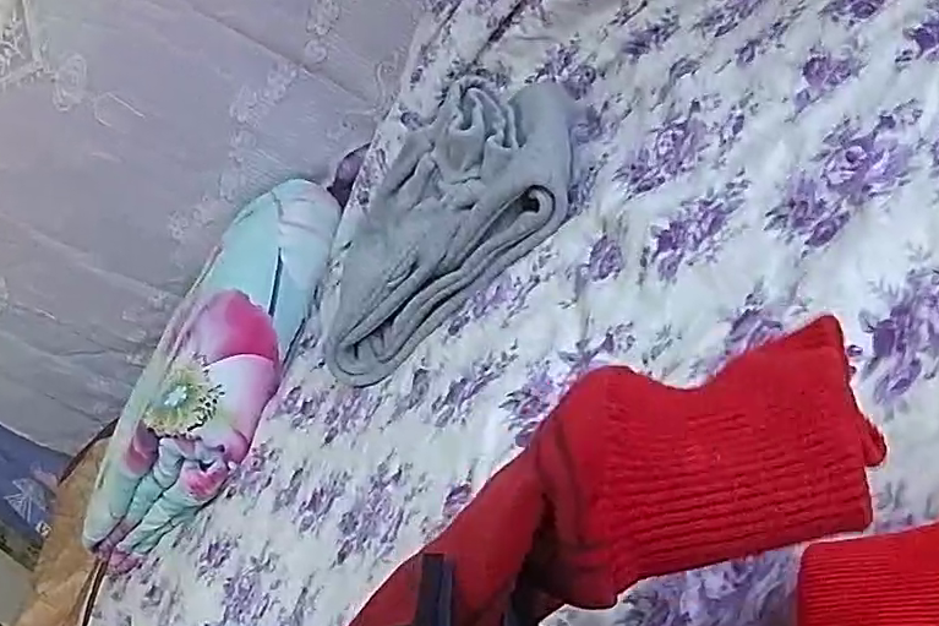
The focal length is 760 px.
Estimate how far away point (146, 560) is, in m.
0.84
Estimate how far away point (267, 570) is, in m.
0.53
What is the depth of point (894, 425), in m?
0.19
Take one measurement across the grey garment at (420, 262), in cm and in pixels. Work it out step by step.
Actual size: about 28.8 cm
Edges: (334, 374), (557, 87)
Size in the image = sqrt((557 - 334)^2 + (374 - 87)^2) = 363 px
